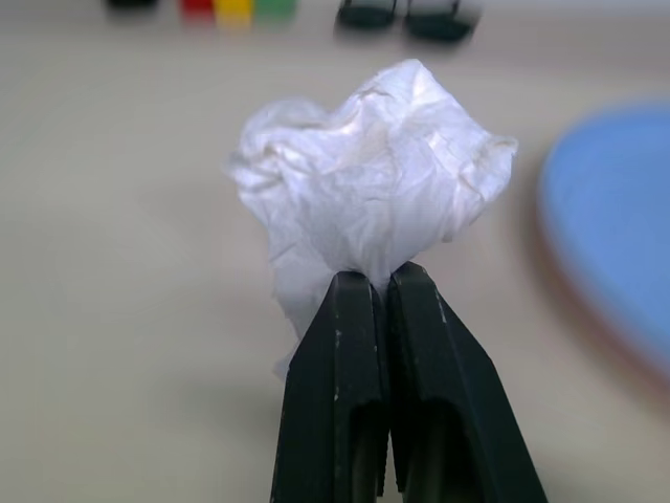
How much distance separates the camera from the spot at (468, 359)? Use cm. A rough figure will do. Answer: 7 cm
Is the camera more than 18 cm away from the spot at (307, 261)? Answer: No
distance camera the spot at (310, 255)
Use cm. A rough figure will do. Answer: 10 cm
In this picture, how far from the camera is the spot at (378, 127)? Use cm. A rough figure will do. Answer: 11 cm
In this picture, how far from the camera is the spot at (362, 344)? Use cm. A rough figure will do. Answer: 7 cm
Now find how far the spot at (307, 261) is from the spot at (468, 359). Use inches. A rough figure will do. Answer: 2 in
